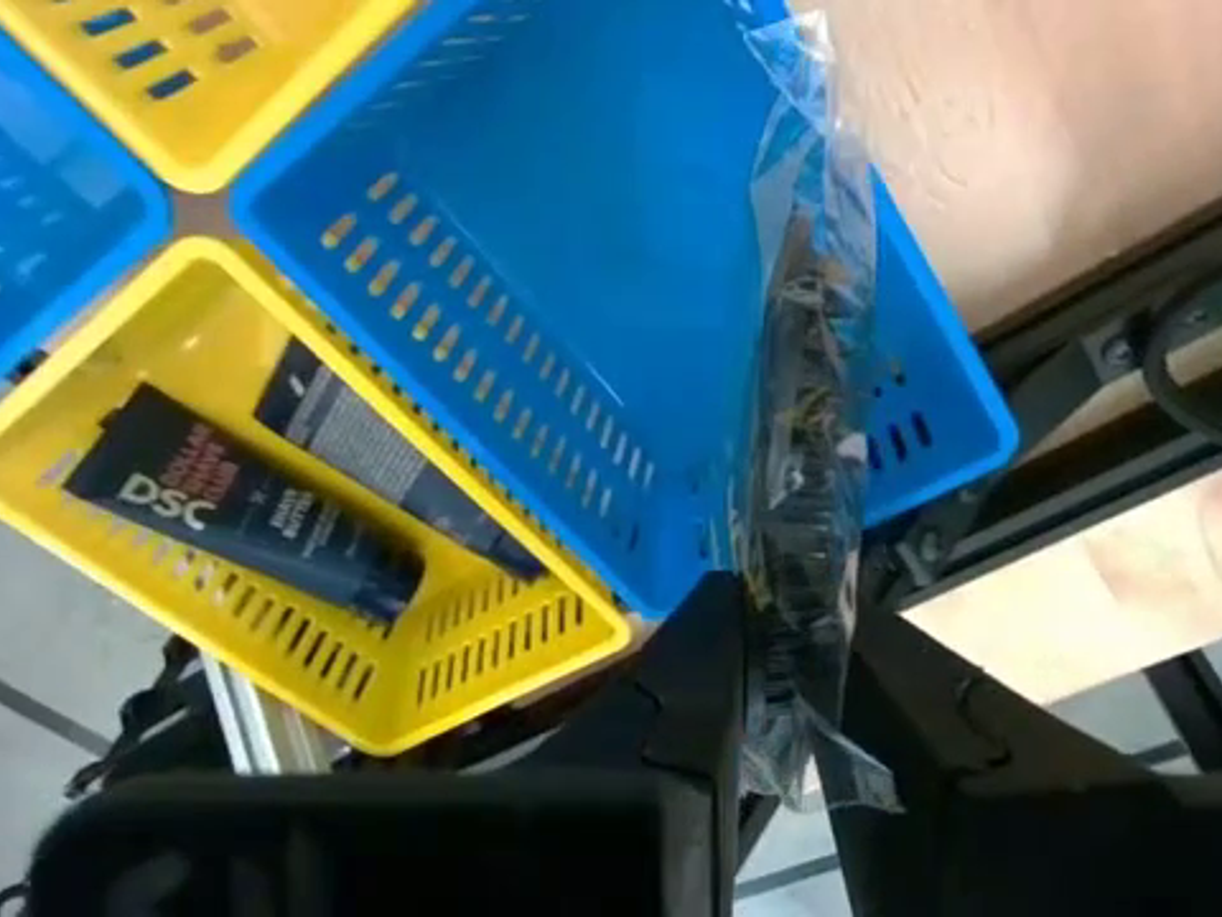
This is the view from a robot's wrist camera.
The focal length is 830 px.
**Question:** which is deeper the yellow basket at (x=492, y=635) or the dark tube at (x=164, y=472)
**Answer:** The yellow basket.

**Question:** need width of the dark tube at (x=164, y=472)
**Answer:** About 3.2cm.

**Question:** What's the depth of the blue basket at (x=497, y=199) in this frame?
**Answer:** About 22.2cm.

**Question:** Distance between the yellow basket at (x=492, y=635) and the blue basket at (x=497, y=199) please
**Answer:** About 14.2cm.

